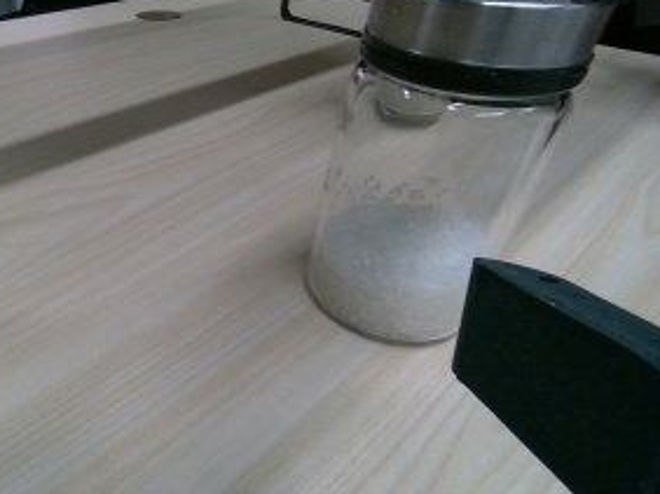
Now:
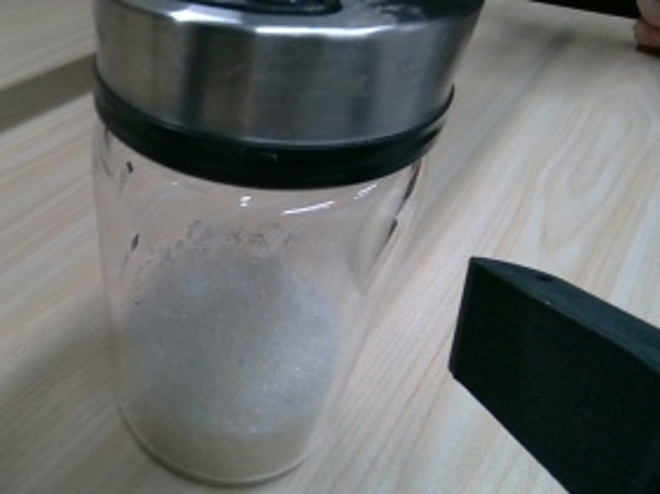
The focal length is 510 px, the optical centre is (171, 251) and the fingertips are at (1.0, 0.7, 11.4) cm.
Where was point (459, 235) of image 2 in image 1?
[569, 218]
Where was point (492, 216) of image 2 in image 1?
[598, 208]
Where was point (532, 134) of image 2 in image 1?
[636, 154]
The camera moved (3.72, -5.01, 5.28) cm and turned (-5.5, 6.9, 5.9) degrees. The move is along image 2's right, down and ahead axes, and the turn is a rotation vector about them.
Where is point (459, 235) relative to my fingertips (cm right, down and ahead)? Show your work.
Match in image 1: (569, 218)
Lens distortion: small
Without the rotation = (569, 218) rotated by (5.5, -6.9, -5.9) degrees = (476, 138)
Shift in y = 138 − 235 = -97 px
Pixels from centre = 138 − 251 = -113 px
Depth = (focal length × move down − pixels from centre × move ahead) ÷ shift = (510 × (-5.01) − (-113) × 5.28) ÷ (-97) = (-2555.1 − (-596.64)) ÷ (-97) = -1958.46 ÷ (-97) = 20.2 cm
Right of the camera = (x − centre x) × depth ÷ focal length = (459 − 171) × 20.2 ÷ 510 = 11.4 cm
Down from the camera = (y − centre y) × depth ÷ focal length = (235 − 251) × 20.2 ÷ 510 = -0.6 cm
From the fingertips = (right, down, depth) − fingertips = (11.4, -0.6, 20.2) − (1.0, 0.7, 11.4) = (10.4, -1.3, 8.8) cm
Between the fingers? no
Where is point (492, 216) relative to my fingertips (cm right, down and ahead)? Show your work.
Match in image 1: (598, 208)
Lens distortion: small
Without the rotation = (598, 208) rotated by (5.5, -6.9, -5.9) degrees = (500, 126)
Shift in y = 126 − 216 = -90 px
Pixels from centre = 126 − 251 = -125 px
Depth = (focal length × move down − pixels from centre × move ahead) ÷ shift = (510 × (-5.01) − (-125) × 5.28) ÷ (-90) = (-2555.1 − (-660)) ÷ (-90) = -1895.1 ÷ (-90) = 21.1 cm
Right of the camera = (x − centre x) × depth ÷ focal length = (492 − 171) × 21.1 ÷ 510 = 13.3 cm
Down from the camera = (y − centre y) × depth ÷ focal length = (216 − 251) × 21.1 ÷ 510 = -1.4 cm
From the fingertips = (right, down, depth) − fingertips = (13.3, -1.4, 21.1) − (1.0, 0.7, 11.4) = (12.3, -2.1, 9.7) cm
Between the fingers? no
